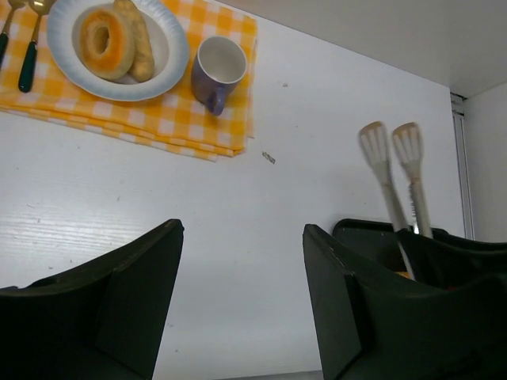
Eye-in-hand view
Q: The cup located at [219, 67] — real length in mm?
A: 111
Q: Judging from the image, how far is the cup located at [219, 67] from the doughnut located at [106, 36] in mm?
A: 175
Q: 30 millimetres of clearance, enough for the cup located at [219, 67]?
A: No
